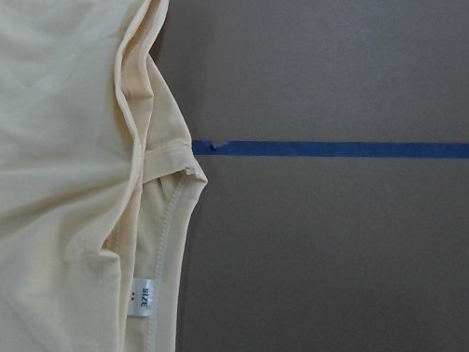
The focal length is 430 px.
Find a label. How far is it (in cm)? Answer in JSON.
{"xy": [143, 288], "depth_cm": 25.6}
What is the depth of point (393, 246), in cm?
25.1
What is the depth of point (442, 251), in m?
0.247
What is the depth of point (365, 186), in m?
0.265
